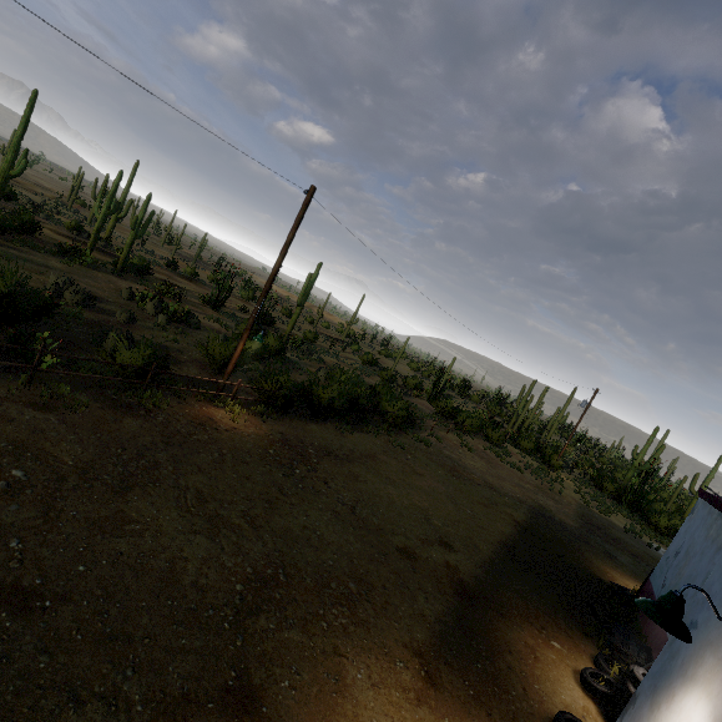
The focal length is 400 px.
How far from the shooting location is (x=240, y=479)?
358 inches

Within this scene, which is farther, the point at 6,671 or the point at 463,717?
the point at 463,717

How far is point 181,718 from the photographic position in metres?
4.25

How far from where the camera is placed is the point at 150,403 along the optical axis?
1054 cm

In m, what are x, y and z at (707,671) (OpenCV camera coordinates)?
(3.19, 2.86, 3.85)

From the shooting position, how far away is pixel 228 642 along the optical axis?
5.28 m

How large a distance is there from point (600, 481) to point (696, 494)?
67.6 ft

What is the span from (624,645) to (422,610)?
531cm

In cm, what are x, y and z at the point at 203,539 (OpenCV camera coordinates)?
(-263, 299, 671)

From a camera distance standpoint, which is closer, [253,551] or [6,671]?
[6,671]

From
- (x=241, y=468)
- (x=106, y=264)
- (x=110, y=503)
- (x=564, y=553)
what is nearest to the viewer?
(x=110, y=503)

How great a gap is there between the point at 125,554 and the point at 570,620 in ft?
34.1

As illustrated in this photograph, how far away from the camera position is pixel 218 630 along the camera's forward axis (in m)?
5.39

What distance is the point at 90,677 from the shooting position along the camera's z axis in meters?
4.18

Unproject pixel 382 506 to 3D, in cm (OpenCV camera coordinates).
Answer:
(57, 403, 1117)

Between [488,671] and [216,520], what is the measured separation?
213 inches

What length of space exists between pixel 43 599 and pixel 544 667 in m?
8.49

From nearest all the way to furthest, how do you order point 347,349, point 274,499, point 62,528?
point 62,528
point 274,499
point 347,349

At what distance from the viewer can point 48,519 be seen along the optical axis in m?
5.70

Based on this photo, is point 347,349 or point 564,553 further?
point 347,349

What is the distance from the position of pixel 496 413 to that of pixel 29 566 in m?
66.5

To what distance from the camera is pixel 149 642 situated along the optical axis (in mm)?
4769

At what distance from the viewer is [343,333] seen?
74.4m
